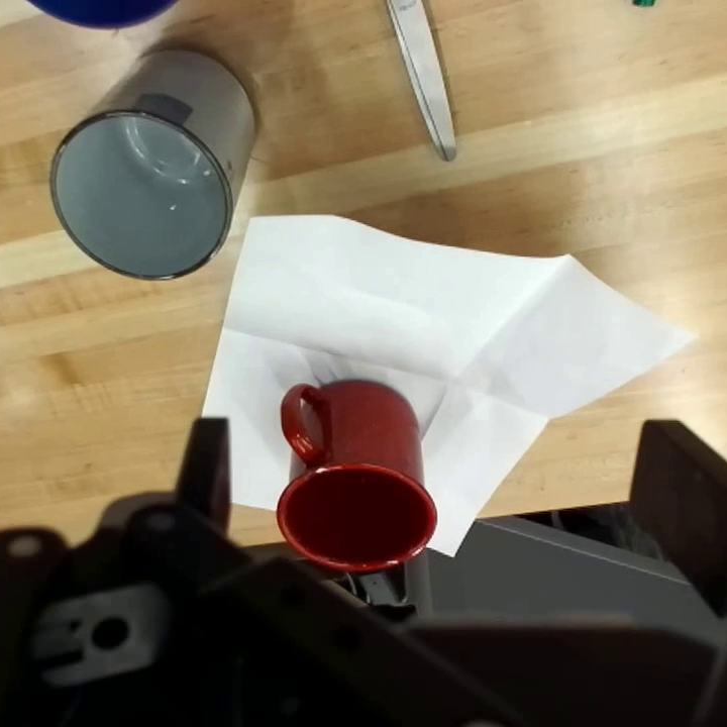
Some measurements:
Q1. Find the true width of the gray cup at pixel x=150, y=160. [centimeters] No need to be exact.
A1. Roughly 7 centimeters

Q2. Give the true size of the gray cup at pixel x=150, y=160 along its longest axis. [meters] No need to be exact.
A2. Roughly 0.11 meters

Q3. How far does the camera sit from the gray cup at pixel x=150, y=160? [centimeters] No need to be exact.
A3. Roughly 29 centimeters

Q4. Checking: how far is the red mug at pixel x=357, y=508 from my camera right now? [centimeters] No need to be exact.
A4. Roughly 47 centimeters

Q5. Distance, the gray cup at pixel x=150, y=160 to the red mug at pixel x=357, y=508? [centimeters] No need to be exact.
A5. Roughly 26 centimeters

